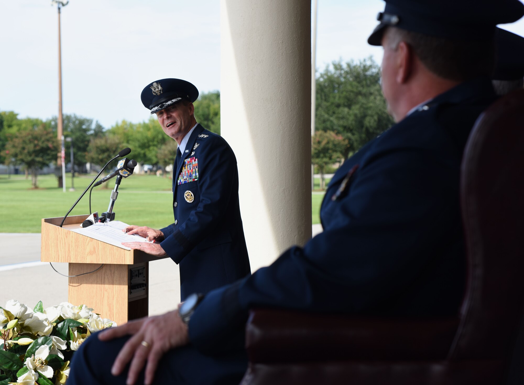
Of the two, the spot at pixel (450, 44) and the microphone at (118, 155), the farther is the microphone at (118, 155).
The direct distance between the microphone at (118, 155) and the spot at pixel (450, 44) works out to 5.9 ft.
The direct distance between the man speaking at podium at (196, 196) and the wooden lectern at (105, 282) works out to 1.8 ft.
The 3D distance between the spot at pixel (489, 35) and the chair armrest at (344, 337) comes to 2.9 ft.
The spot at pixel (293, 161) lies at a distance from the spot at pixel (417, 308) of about 7.0 ft.
